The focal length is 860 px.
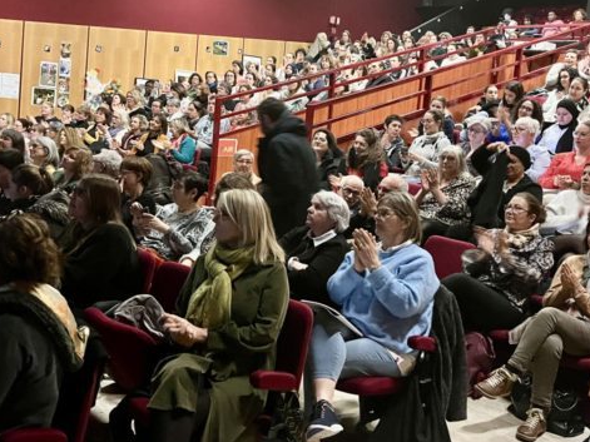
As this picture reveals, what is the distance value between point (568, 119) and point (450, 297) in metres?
3.98

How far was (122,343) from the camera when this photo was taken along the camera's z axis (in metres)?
3.07

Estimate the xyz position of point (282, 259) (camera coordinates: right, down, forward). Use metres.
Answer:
(-0.04, 0.14, 3.03)

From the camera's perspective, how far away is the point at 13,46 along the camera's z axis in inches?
505

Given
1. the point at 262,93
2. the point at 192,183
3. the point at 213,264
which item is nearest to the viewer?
the point at 213,264

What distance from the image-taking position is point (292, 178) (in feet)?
15.0

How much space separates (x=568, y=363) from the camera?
4009 millimetres

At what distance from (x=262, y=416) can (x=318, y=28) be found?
1427 centimetres

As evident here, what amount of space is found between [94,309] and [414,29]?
14480 millimetres

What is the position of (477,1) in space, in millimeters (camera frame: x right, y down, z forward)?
(3563, -4277, 17091)

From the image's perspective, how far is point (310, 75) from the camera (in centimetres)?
900

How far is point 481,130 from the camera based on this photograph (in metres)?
6.22

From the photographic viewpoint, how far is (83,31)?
13512 mm

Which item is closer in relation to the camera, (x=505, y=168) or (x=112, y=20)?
(x=505, y=168)

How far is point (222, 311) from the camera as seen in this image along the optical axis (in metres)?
2.90

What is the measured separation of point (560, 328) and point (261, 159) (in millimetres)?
1739

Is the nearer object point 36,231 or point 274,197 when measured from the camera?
point 36,231

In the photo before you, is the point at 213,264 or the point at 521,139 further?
the point at 521,139

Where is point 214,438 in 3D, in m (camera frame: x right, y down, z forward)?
(-0.26, 0.71, 2.78)

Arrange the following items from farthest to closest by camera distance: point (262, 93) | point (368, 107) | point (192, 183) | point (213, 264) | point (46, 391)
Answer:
point (262, 93) > point (368, 107) > point (192, 183) > point (213, 264) > point (46, 391)

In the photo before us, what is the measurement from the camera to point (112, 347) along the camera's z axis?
312cm

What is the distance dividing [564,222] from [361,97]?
4.94 metres

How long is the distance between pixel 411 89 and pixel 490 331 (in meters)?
6.40
